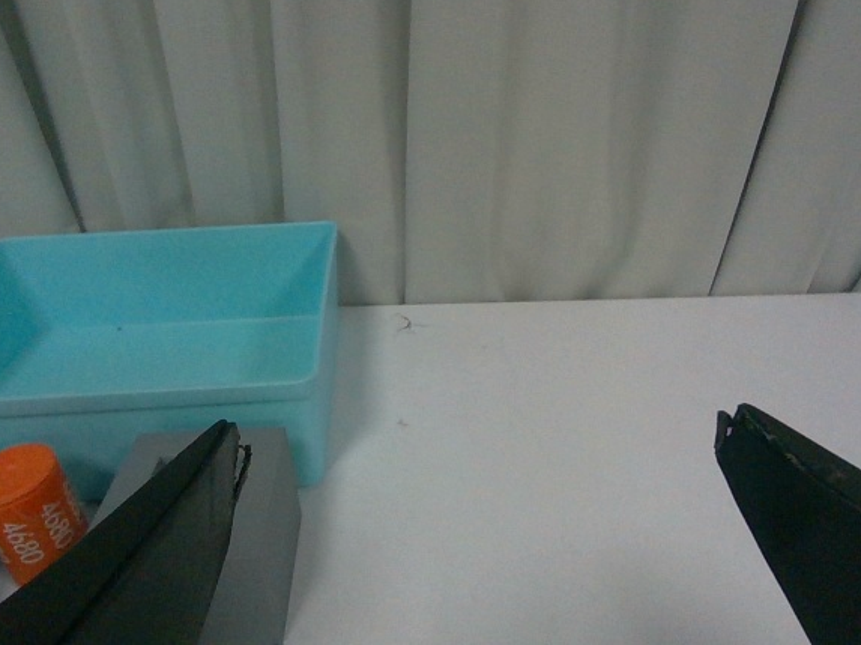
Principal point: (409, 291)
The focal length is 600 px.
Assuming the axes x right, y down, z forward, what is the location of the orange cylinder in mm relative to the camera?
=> (-211, 119, 321)
